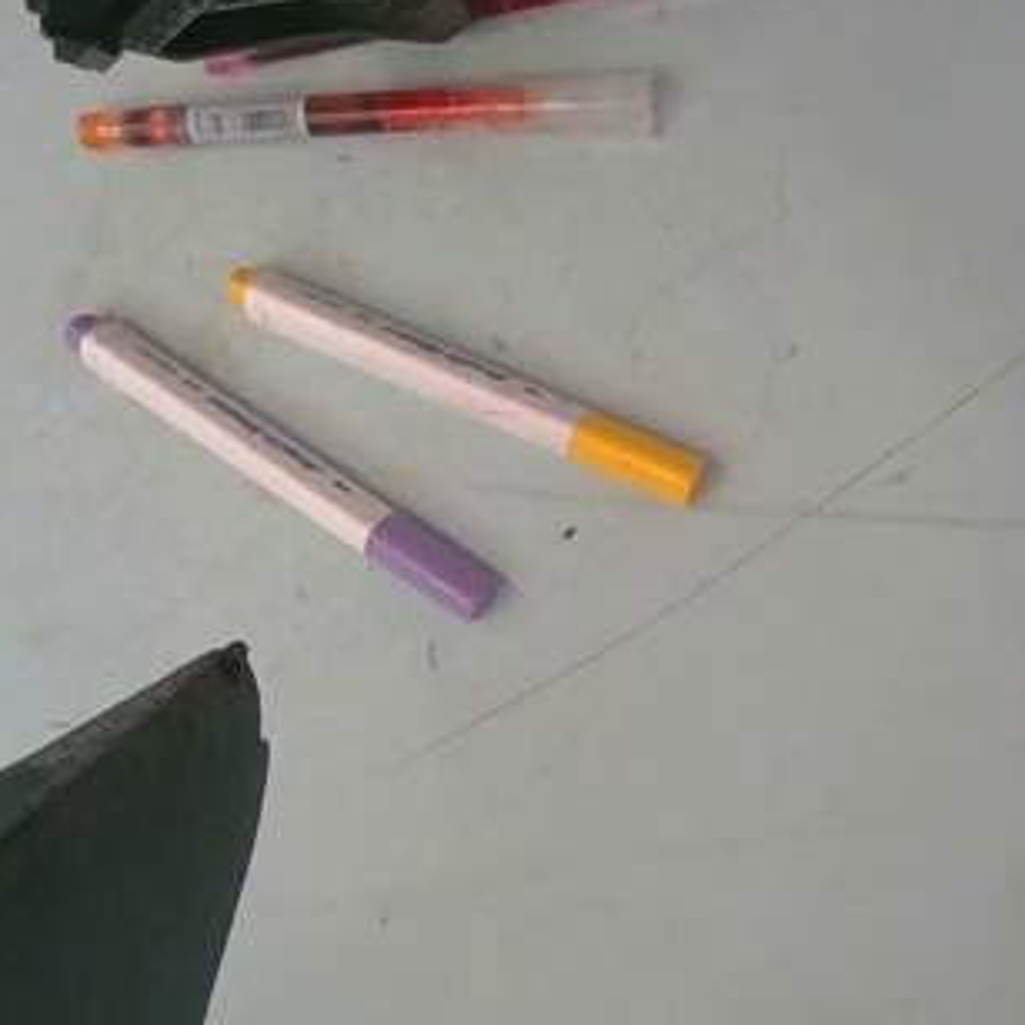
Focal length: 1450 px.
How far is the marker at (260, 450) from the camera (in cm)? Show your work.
Actual size ≈ 12.2 cm
Endpoints: (71, 325), (490, 604)
Size in the image = √((490 - 71)² + (604 - 325)²) = 503 px
Depth = focal length × actual size / size in the image = 1450 × 12.2 / 503 = 35.2 cm
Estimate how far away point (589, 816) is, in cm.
34.0
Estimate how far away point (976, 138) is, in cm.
33.7
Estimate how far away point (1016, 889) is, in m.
0.329
